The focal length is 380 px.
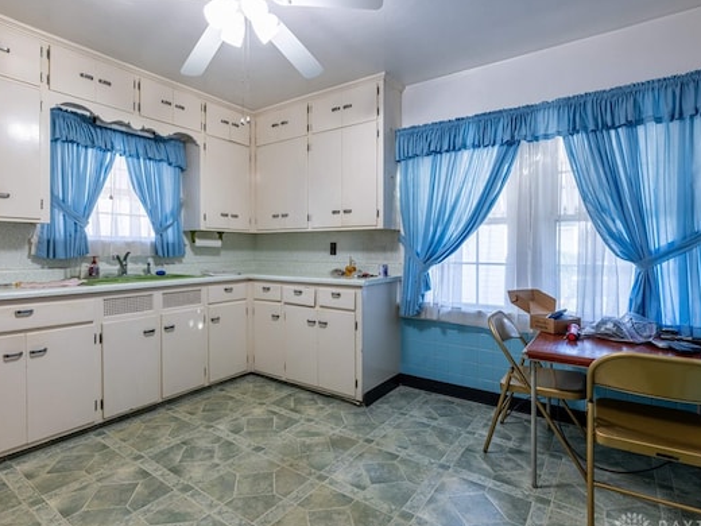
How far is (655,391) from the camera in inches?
62.5

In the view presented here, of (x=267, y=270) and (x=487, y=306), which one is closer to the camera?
(x=487, y=306)

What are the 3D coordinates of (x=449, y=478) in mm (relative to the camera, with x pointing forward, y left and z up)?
(2087, -528, -1158)

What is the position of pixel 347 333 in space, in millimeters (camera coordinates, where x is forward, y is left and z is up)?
(3041, 35, -564)

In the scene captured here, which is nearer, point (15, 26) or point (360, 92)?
point (15, 26)

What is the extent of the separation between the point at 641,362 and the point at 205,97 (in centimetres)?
372

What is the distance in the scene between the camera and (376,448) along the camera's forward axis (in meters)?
2.38

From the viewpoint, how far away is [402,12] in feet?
7.55

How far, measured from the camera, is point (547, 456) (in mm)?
2322

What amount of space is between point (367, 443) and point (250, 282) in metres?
1.86

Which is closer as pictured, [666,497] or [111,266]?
[666,497]

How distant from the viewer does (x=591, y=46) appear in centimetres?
265

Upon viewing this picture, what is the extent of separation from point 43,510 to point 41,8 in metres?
2.75

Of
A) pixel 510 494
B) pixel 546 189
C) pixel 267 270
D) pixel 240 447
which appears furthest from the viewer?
pixel 267 270

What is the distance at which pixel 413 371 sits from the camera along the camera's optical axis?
3445mm

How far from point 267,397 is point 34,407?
1.56m

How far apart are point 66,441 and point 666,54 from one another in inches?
176

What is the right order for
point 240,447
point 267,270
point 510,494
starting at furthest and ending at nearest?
point 267,270 → point 240,447 → point 510,494

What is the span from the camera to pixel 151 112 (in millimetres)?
3055

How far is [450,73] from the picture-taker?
318cm

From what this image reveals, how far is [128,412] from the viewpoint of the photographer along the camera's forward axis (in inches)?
105

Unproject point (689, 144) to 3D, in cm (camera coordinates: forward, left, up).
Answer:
(232, -197, 69)

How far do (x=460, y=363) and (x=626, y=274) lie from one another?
132 centimetres
